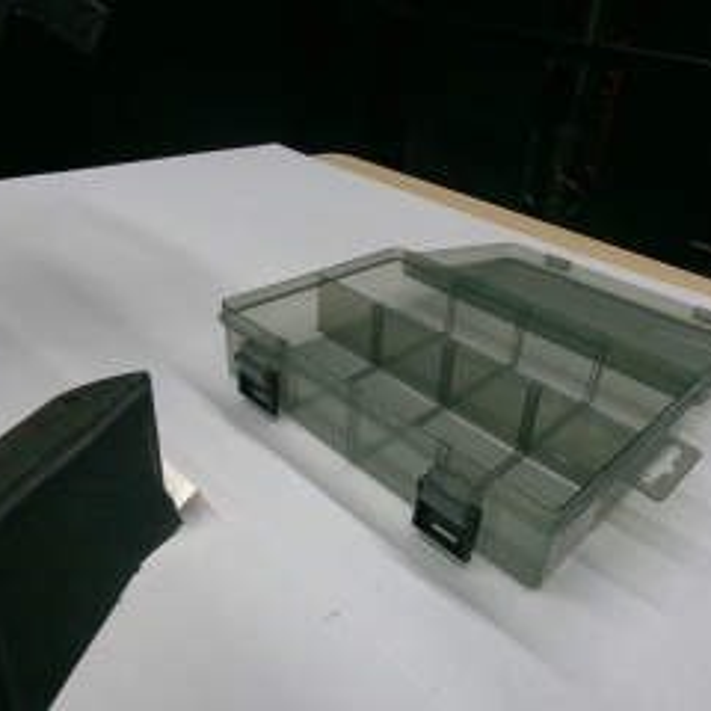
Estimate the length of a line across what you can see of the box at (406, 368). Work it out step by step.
Physical size ~ 22.4 cm
Endpoints: (227, 301), (685, 472)
Size in the image = sqrt((685 - 227)**2 + (472 - 301)**2) = 489 px
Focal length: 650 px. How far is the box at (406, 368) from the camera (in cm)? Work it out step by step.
Distance = focal length * physical size / size in the image = 650 * 22.4 / 489 = 29.8 cm
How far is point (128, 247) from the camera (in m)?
0.47
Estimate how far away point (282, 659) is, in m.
0.20
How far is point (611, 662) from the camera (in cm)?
21.3
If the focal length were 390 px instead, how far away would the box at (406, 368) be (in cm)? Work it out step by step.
Distance = focal length * physical size / size in the image = 390 * 22.4 / 489 = 17.9 cm
